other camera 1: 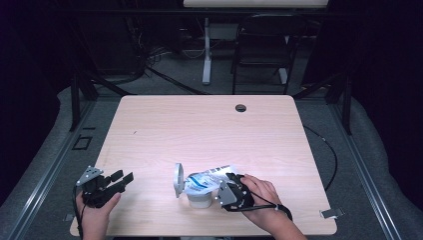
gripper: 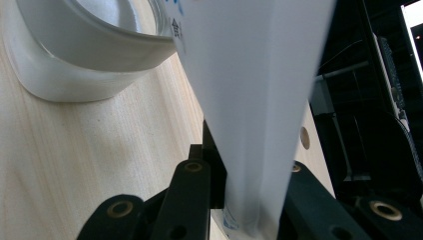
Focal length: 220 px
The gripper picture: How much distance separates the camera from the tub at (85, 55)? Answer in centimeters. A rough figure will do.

About 9 centimetres.

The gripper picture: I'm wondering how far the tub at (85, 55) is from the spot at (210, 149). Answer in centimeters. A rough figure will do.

About 7 centimetres.

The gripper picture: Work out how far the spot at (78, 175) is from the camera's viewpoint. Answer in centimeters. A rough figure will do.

About 15 centimetres.

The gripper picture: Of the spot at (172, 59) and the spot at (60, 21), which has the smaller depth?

The spot at (60, 21).

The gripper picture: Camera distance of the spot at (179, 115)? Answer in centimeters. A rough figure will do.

About 23 centimetres.

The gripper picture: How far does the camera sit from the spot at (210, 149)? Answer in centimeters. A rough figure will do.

About 9 centimetres.

